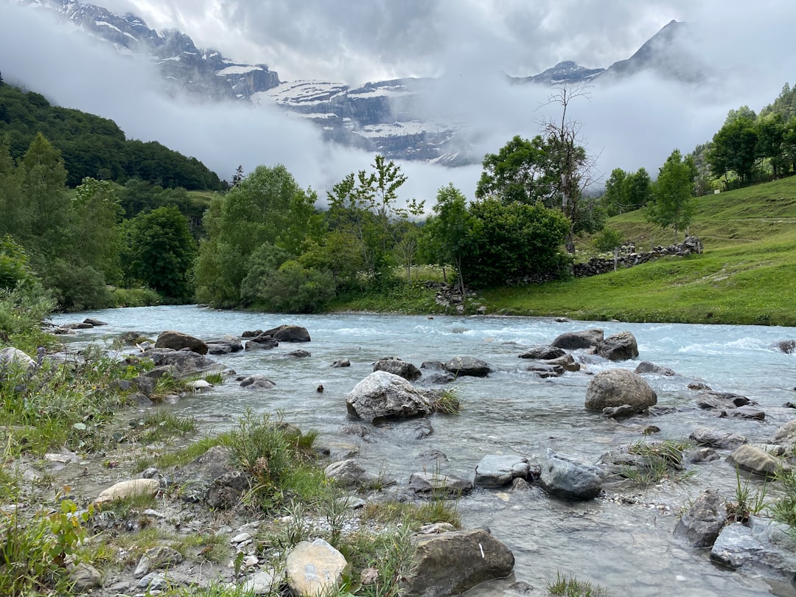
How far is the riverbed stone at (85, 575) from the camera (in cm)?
400.0
